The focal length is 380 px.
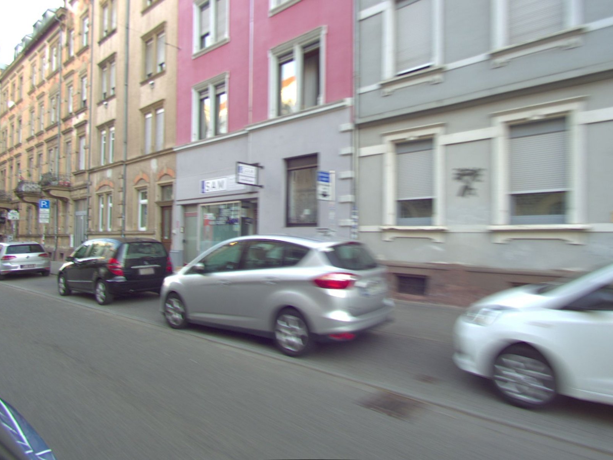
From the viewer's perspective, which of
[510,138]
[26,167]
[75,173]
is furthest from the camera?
[26,167]

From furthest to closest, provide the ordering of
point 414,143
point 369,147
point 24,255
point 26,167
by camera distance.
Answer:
point 26,167 → point 24,255 → point 369,147 → point 414,143

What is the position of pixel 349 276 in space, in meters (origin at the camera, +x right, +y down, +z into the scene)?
(0.55, 0.58, 4.86)

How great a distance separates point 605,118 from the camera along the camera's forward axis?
6.61 metres

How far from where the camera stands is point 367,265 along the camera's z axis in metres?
5.25

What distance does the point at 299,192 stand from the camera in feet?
40.2

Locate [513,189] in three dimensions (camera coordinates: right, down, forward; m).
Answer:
(4.26, -0.81, 7.73)

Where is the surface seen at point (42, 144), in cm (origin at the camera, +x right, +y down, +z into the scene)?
(-1881, -591, 2773)

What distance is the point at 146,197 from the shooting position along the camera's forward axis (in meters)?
17.4

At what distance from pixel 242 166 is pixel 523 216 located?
7.71 meters

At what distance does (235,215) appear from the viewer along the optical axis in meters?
13.3

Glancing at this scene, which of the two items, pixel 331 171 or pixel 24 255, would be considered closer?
pixel 331 171

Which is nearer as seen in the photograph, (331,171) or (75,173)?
(331,171)

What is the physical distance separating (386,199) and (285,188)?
3.60 m

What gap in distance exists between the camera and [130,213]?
18.6 meters

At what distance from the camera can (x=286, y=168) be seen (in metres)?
11.7

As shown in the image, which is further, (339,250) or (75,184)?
(75,184)

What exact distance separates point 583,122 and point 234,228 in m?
12.5

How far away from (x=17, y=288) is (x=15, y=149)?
25709 millimetres

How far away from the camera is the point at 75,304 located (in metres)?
9.58

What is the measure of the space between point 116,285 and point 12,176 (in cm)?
3192

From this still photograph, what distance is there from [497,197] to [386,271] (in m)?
3.75

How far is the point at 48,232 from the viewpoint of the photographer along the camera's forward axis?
27.0 metres
